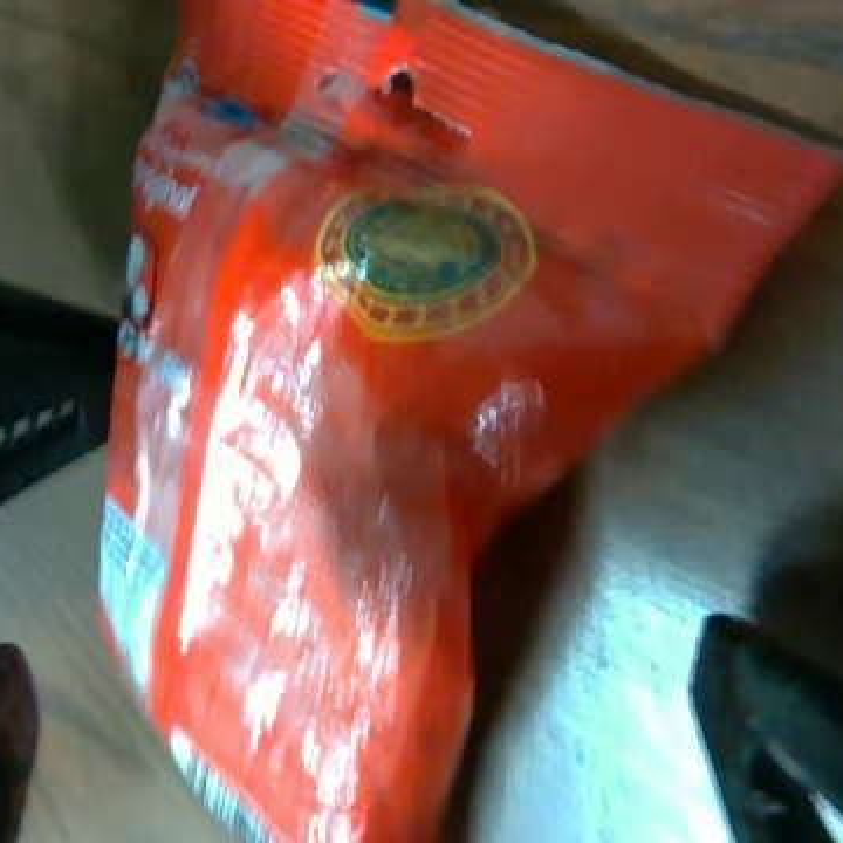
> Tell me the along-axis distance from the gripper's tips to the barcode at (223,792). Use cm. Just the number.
2.1
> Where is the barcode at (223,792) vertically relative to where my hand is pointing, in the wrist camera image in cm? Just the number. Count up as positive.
-4.3
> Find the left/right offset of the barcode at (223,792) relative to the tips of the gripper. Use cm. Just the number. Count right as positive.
-2.1
